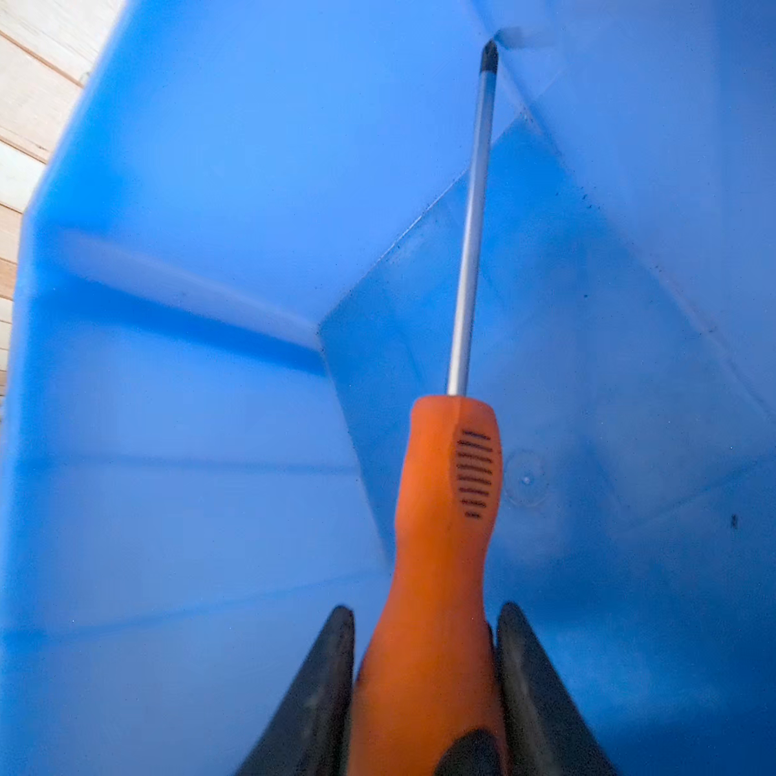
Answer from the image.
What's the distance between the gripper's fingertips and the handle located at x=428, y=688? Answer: 2.7 cm
